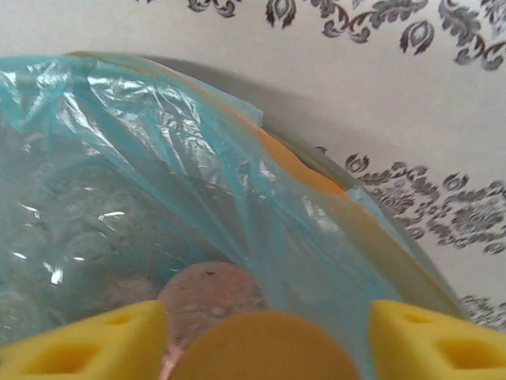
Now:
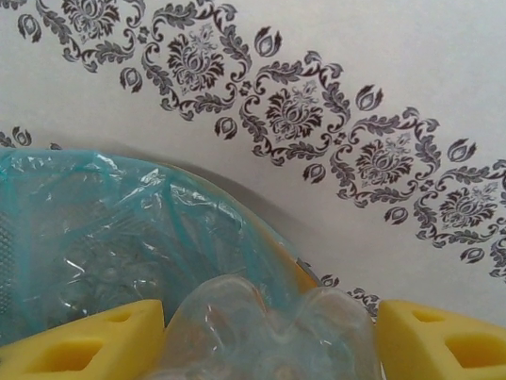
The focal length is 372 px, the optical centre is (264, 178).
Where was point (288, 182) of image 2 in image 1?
[253, 38]
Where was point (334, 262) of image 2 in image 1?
[354, 135]
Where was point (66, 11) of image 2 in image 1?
out of view
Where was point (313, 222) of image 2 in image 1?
[306, 86]
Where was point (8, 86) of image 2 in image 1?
out of view
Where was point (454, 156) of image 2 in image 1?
out of view
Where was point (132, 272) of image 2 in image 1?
[85, 201]
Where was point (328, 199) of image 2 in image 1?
[314, 45]
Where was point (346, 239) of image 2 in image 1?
[358, 97]
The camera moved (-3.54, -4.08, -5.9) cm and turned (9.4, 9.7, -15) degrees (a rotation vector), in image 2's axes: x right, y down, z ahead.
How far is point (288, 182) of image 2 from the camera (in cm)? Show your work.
Same point in image 1: (253, 38)
Lens distortion: small
Without the rotation = (253, 38) rotated by (-9.4, -9.7, 15) degrees = (220, 96)
Parallax in y = 96 - 182 = -86 px
Pixels from centre = 96 - 178 = -82 px
Depth = (focal length * move down - pixels from centre * move ahead) / parallax = (372 * (-4.08) - (-82) * (-5.9)) / (-86) = (-1517.76 - 483.8) / (-86) = -2001.56 / (-86) = 23.3 cm
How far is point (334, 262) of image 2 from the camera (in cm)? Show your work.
Same point in image 1: (354, 135)
Lens distortion: small
Without the rotation = (354, 135) rotated by (-9.4, -9.7, 15) degrees = (290, 212)
Parallax in y = 212 - 262 = -50 px
Pixels from centre = 212 - 178 = 34 px
Depth = (focal length * move down - pixels from centre * move ahead) / parallax = (372 * (-4.08) - 34 * (-5.9)) / (-50) = (-1517.76 - (-200.6)) / (-50) = -1317.16 / (-50) = 26.3 cm
